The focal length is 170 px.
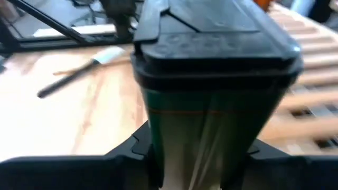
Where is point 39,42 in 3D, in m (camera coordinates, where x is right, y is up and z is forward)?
(-0.433, 0.176, 0.574)

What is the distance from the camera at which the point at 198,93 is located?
0.043 meters

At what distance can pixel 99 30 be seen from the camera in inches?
24.72

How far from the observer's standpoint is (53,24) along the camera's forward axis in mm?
510

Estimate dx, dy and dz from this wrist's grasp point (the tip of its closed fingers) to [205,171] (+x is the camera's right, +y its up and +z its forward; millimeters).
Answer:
(4, -12, -41)

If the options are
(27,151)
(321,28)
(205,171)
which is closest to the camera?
(205,171)

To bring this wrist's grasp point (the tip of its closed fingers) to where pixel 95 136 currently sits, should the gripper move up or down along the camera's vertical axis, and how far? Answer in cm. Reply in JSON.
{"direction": "down", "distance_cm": 6.0}

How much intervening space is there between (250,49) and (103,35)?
62.6 centimetres

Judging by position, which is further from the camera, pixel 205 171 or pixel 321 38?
pixel 321 38

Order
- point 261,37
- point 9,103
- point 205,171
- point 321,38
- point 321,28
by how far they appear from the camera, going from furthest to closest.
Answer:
1. point 9,103
2. point 321,28
3. point 321,38
4. point 205,171
5. point 261,37

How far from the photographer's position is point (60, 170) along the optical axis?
0.112 ft

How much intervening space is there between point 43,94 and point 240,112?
0.471 m

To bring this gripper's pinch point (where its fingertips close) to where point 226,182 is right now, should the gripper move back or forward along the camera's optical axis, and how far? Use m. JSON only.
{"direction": "back", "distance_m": 0.035}

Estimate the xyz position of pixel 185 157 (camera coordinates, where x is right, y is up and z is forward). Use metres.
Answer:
(0.006, -0.023, 0.062)

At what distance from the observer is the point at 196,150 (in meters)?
0.059

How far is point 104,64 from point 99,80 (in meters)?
0.064

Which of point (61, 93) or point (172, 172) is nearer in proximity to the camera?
point (172, 172)

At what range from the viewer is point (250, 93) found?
42 mm

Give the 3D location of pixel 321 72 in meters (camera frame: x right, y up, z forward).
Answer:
(0.158, 0.023, 0.176)

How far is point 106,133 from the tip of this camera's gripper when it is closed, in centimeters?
25.6

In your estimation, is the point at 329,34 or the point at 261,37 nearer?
the point at 261,37

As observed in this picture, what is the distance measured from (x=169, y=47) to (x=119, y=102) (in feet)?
1.169

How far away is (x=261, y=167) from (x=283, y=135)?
320mm

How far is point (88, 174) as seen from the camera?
0.034 meters

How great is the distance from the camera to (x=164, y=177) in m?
0.075

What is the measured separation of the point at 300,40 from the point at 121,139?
314 mm

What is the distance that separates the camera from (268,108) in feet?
0.147
